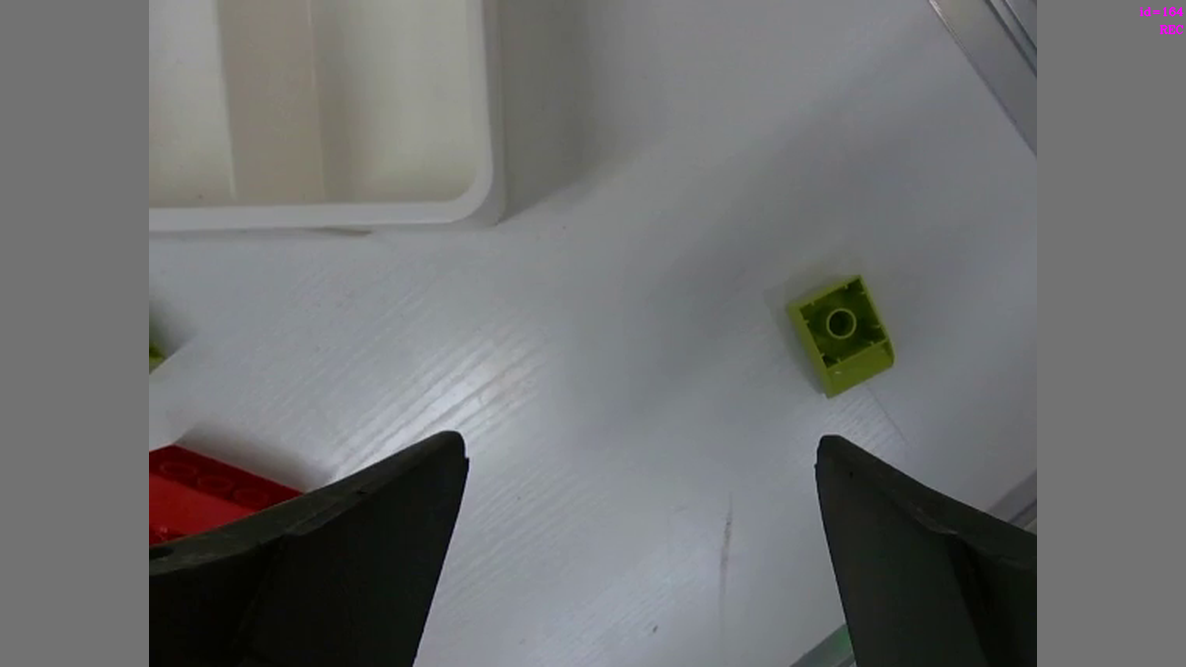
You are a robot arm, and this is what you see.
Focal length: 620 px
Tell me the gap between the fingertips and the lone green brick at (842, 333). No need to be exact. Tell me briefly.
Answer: 148 mm in a straight line.
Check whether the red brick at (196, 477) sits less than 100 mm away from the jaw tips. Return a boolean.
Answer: False
